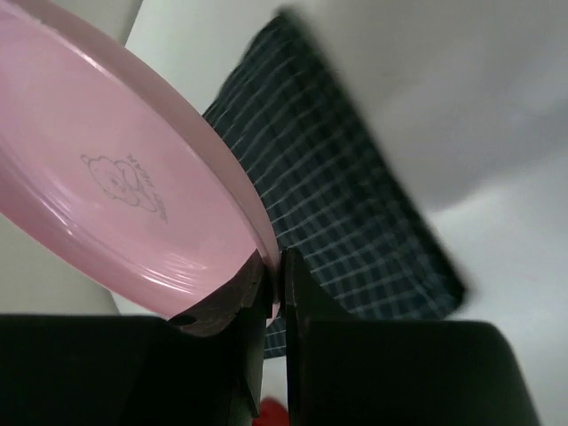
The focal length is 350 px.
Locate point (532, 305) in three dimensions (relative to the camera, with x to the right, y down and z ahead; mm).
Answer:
(164, 65, 234)

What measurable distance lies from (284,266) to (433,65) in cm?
19.4

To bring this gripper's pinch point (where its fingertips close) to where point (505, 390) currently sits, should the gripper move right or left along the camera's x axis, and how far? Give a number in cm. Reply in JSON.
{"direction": "right", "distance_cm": 2.5}

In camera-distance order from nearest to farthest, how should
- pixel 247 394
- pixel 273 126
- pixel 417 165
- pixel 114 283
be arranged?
pixel 247 394, pixel 114 283, pixel 417 165, pixel 273 126

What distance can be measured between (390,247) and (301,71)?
0.168 metres

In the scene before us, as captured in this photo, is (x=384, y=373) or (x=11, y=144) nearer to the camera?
(x=384, y=373)

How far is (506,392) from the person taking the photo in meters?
0.030

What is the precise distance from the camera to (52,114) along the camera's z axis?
0.466 feet

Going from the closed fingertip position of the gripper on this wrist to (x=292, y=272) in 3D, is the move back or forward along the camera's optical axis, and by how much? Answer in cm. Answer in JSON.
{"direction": "back", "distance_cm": 3.8}

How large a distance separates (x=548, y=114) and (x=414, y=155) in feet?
0.278

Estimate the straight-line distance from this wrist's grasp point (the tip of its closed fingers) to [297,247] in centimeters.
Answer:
20.6

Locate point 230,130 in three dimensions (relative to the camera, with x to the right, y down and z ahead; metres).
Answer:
(-0.066, -0.086, 0.375)

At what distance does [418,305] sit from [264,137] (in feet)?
0.680

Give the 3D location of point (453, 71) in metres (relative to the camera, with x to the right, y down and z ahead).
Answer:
(0.107, -0.092, 0.229)

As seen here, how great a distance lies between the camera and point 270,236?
117mm

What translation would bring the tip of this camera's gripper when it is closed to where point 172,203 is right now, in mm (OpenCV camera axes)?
(-48, -22, 8)

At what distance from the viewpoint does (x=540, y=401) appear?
247mm

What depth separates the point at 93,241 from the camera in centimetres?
21.1

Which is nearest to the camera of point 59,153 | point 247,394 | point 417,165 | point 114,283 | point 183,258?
point 247,394

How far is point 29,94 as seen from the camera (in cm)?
13.4

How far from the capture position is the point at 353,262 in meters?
0.316

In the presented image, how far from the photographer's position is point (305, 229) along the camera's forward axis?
341 millimetres

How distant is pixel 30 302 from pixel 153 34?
25.64 inches

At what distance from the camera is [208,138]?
9.7cm

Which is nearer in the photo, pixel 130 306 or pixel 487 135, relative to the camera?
pixel 487 135

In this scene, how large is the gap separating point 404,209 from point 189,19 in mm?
313

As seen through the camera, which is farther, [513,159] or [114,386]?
[513,159]
